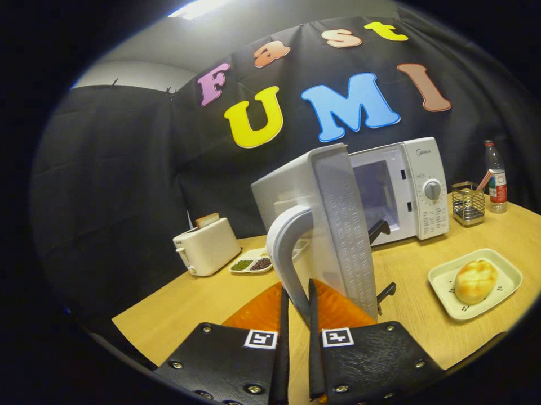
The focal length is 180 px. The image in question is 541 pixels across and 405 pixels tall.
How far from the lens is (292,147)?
72.3 cm

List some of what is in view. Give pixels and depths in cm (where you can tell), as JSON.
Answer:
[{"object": "toaster", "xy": [207, 246], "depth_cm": 54.7}, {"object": "counter", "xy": [525, 236]}, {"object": "divided dish", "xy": [252, 263], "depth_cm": 51.0}, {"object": "wire holder", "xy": [468, 203]}, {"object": "microwave door", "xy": [342, 225], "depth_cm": 10.9}, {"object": "bottle", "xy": [497, 177]}]

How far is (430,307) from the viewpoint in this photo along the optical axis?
13.3cm

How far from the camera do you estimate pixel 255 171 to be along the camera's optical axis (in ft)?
2.681

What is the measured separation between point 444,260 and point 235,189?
0.854 m

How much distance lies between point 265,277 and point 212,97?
108.2 centimetres

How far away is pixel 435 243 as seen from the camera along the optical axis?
26.6 centimetres

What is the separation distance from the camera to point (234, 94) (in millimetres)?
809

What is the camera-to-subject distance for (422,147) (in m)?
0.242

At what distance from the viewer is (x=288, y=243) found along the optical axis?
0.363ft

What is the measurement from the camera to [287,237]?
11.0 cm

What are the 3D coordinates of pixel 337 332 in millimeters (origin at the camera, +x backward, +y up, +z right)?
(-59, -68, 27)

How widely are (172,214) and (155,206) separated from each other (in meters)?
0.116

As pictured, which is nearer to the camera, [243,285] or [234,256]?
[243,285]

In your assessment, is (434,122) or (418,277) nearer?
(418,277)

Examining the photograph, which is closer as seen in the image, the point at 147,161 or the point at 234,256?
the point at 234,256

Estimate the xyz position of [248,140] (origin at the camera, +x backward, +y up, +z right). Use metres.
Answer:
(-0.808, 0.325, -0.110)

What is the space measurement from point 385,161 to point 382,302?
285 mm
